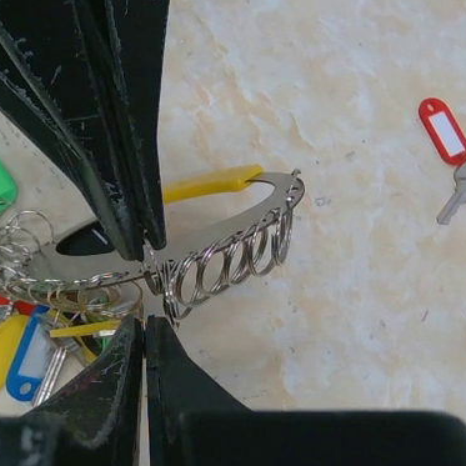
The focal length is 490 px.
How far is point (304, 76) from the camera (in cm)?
30.5
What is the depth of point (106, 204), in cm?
13.1
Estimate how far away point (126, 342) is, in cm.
11.7
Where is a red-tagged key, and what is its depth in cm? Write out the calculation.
Location: (445, 133)
Edge pixels: (426, 98), (462, 163)
Span in pixels = sqrt((462 - 426)^2 + (163 - 98)^2) = 74 px
Actual span ≈ 4.9 cm
Depth = focal length * actual span / span in pixels = 490 * 4.9 / 74 = 32.4 cm
